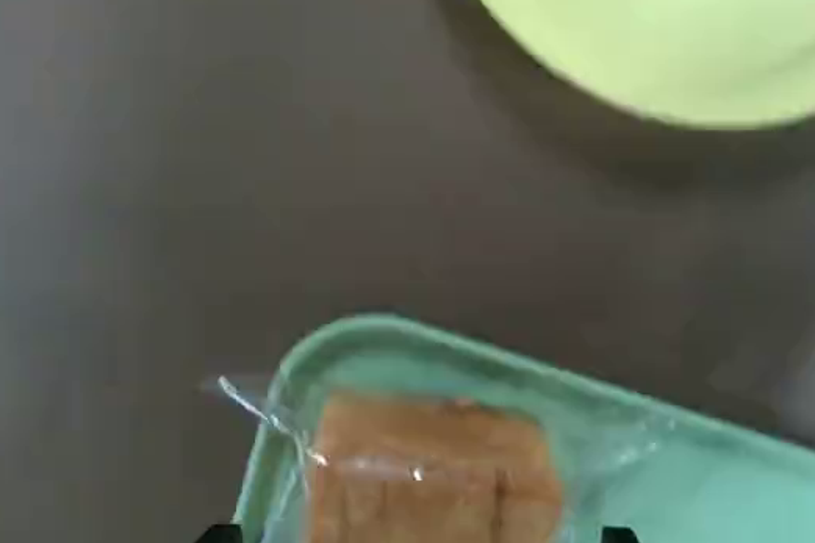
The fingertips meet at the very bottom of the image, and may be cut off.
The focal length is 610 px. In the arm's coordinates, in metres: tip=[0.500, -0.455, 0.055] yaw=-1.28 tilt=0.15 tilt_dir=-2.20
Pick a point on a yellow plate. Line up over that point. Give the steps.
Yellow plate: at (682, 39)
Spot straight below the gripper: (425, 520)
Error right in the picture ≈ 0.079 m
Error up in the picture ≈ 0.129 m
Picture right, in the arm's axes = (cos(yaw), sin(yaw)) = (cos(-1.28), sin(-1.28)) = (0.287, -0.958)
Picture up, in the arm's axes = (-sin(yaw), cos(yaw)) = (0.958, 0.287)
Move = error right · picture right + error up · picture up = 0.079 · (0.287, -0.958) + 0.129 · (0.958, 0.287) = (0.146, -0.039) m
Goal = tip + move = (0.500, -0.455) + (0.146, -0.039) = (0.646, -0.494) m
Length of the move = √(0.146² + (-0.039)²) = 0.151 m
Already lined up (within 0.02 m)? 0.151 ≥ 0.02, so no
